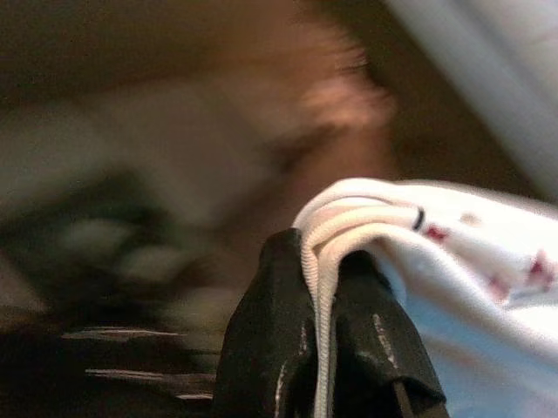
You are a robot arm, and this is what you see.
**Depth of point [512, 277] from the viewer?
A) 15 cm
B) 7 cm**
B)

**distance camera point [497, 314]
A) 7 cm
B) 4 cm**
A)

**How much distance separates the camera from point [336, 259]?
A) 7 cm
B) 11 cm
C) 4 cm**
A)

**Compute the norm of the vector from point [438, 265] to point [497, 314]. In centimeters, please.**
2 cm

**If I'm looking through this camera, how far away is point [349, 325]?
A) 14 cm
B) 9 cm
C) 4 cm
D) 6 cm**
D)

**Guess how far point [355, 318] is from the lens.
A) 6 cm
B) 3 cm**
A)

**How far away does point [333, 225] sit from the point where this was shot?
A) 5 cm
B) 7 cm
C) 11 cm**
B)

